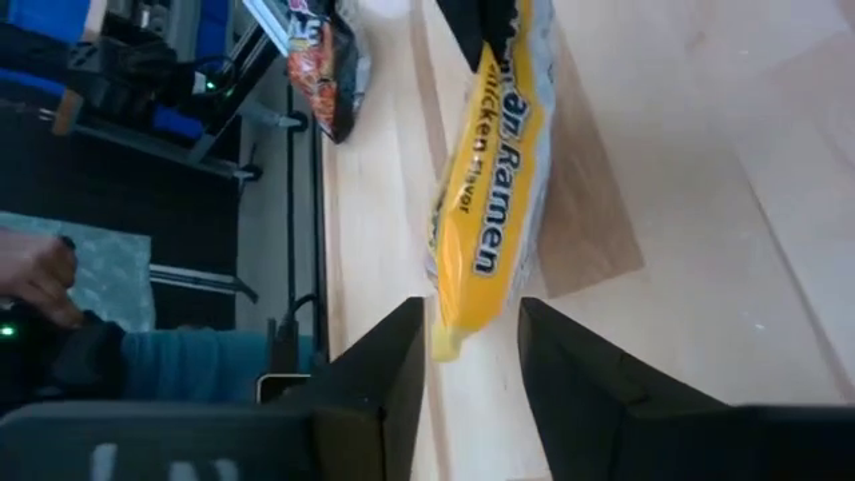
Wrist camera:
* **the yellow packet at pixel 488,206 forward distance from tips along the tool axis:** 2.3 centimeters
* **gripper lateral delta to the yellow packet at pixel 488,206:** right: 0.5 centimeters
* **EE vertical move in image to aim at the yellow packet at pixel 488,206:** up
